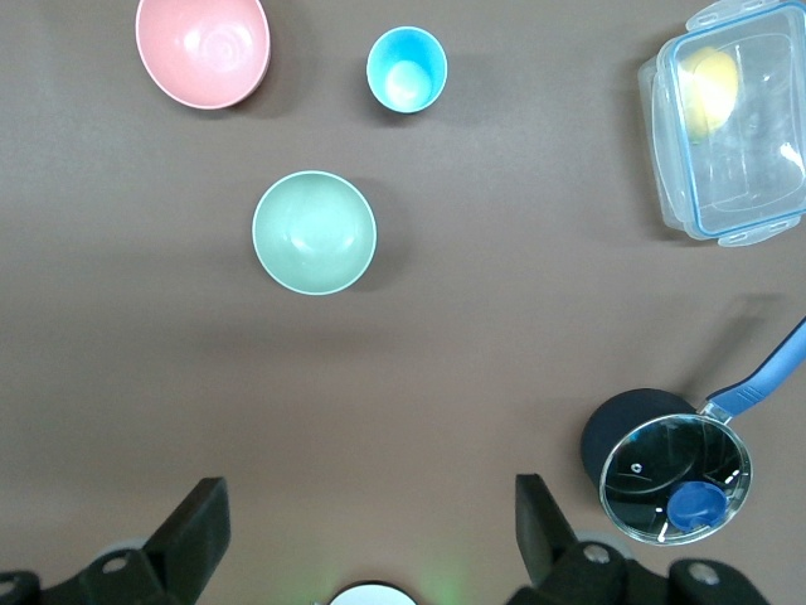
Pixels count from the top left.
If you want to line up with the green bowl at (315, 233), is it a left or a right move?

The green bowl? left.

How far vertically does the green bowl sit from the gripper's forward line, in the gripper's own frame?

Roughly 9.4 cm up.

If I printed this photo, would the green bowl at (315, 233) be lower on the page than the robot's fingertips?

No.

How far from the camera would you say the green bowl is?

Its depth is about 56.9 cm.

